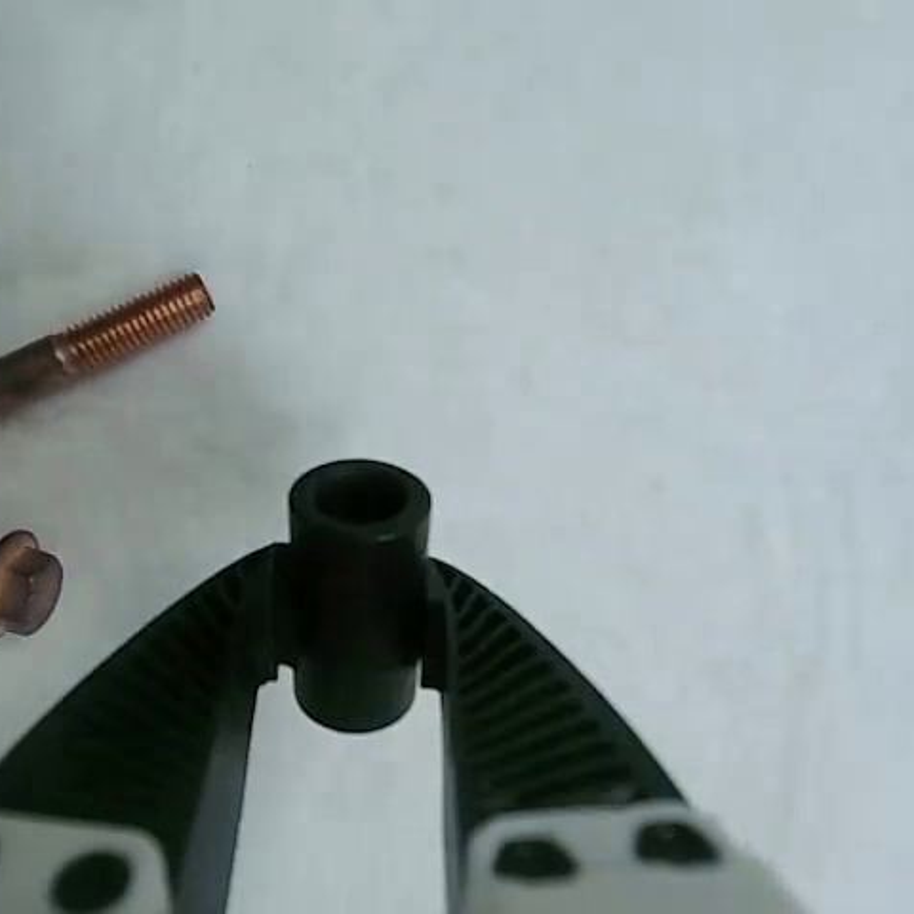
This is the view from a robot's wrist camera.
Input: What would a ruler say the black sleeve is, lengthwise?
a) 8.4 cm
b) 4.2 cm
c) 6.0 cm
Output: b) 4.2 cm
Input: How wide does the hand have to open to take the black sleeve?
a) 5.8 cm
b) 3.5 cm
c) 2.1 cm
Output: c) 2.1 cm
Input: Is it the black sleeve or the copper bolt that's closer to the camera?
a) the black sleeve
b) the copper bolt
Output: a) the black sleeve
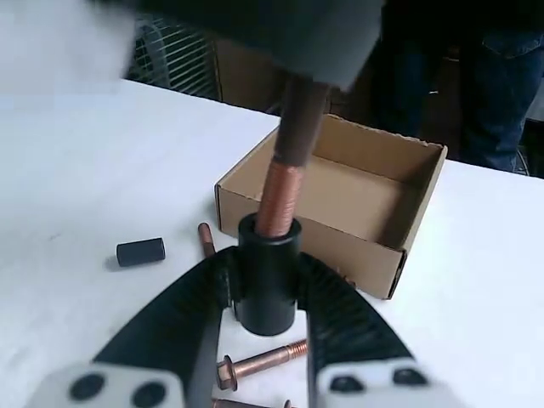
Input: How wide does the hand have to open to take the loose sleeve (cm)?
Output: 1.9 cm
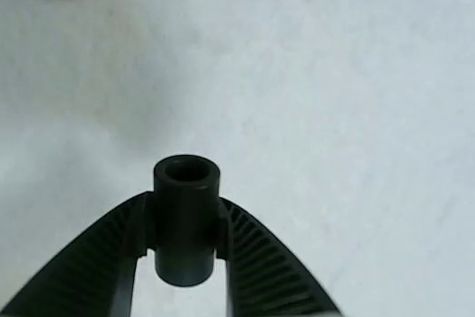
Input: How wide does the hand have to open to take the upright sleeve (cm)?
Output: 2.0 cm
